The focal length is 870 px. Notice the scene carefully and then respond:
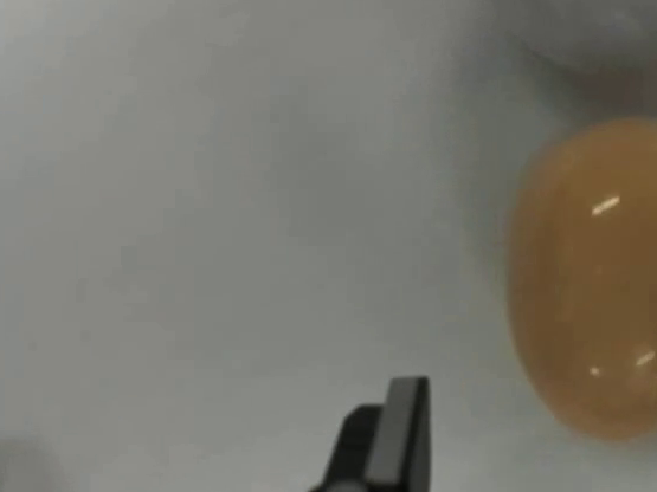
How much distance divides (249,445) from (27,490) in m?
0.055

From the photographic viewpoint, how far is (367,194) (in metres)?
0.196

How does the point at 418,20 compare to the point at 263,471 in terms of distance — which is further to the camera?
the point at 263,471

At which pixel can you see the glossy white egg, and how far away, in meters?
(597,0), 0.148 meters

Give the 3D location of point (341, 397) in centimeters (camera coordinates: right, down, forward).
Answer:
(0.3, 3.6, 20.5)

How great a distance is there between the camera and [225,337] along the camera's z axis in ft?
0.680

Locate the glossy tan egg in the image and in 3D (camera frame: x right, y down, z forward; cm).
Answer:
(623,278), at (5.3, 0.6, 15.1)

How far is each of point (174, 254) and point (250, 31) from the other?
0.052 m

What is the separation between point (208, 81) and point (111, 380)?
0.239 feet

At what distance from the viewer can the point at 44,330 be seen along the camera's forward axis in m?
0.215

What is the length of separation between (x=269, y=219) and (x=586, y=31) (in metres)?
0.083

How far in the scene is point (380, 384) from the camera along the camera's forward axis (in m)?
0.202

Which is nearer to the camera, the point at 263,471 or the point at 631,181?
the point at 631,181

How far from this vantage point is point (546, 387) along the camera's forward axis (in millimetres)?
163

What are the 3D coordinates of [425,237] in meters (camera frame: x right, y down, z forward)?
(0.022, -0.002, 0.195)

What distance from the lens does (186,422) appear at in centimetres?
21.2

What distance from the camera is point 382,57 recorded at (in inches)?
7.50

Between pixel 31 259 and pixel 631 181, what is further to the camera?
pixel 31 259

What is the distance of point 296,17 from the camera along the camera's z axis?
193mm
